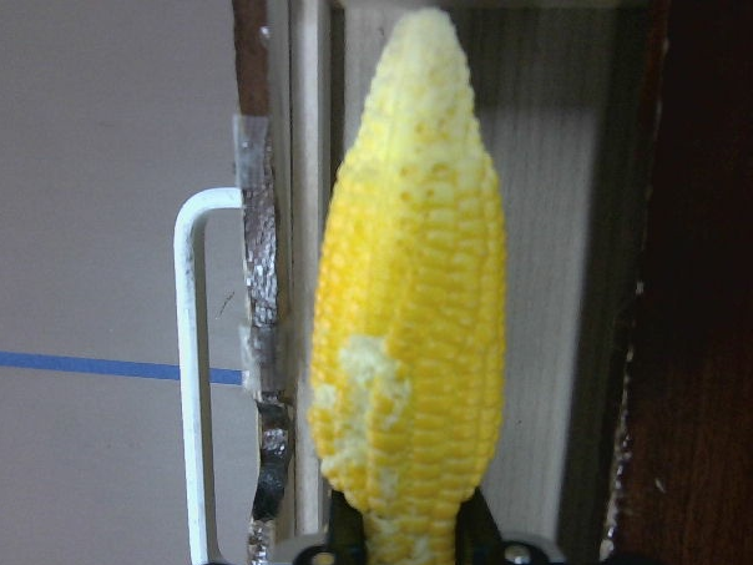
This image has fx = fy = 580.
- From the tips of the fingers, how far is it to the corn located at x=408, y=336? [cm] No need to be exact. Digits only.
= 6
